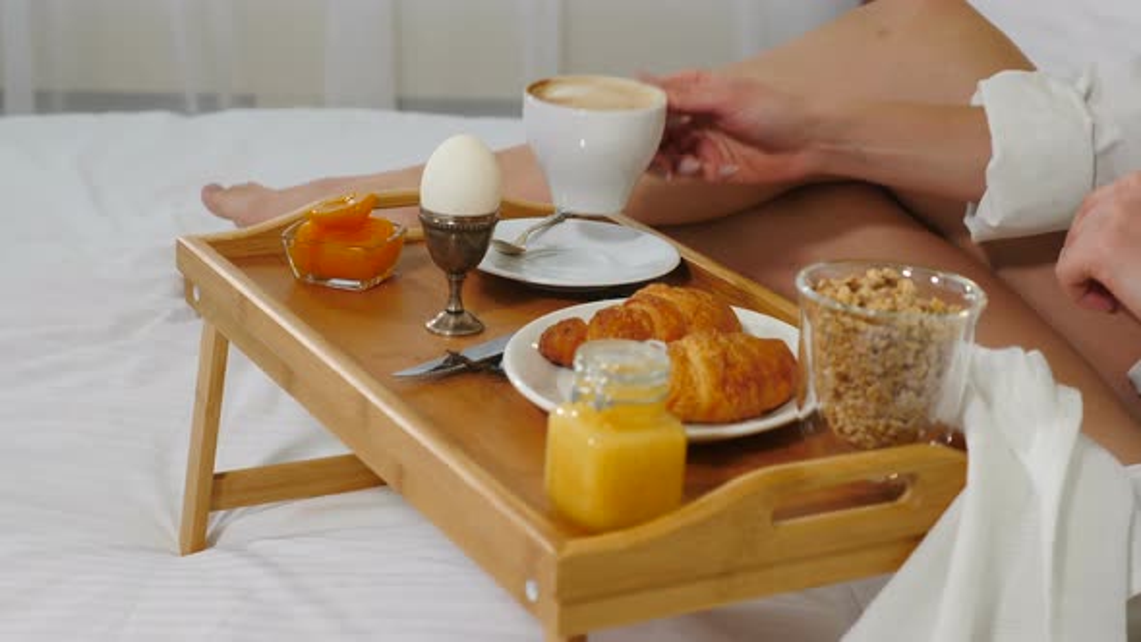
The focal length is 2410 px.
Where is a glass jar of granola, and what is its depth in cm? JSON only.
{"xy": [884, 350], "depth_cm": 128.0}
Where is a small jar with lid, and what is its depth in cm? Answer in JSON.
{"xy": [615, 439], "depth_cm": 120.8}
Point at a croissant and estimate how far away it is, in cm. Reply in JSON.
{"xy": [643, 320], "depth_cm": 143.3}
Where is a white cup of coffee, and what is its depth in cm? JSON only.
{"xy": [592, 138], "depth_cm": 153.4}
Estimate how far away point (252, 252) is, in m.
1.641
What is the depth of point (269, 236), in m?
1.652
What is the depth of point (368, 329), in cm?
150.7
